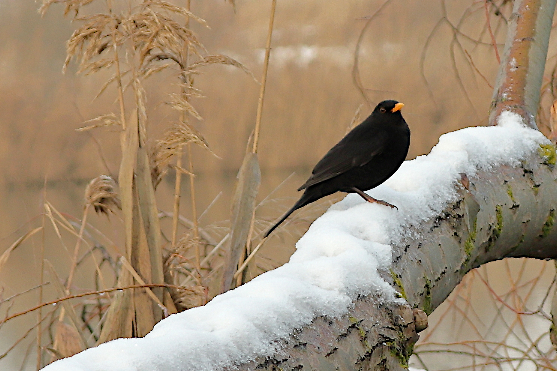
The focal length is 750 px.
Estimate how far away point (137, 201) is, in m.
0.998
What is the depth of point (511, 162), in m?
1.029
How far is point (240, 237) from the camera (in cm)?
100.0
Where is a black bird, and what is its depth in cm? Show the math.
Pixel: (360, 159)
Edges: (266, 237), (405, 121)
Size in pixels = sqrt((405 - 266)^2 + (237 - 121)^2) = 181 px
Actual size: about 24.0 cm
Distance = focal length * actual size / size in pixels = 750 * 24.0 / 181 = 99.4 cm
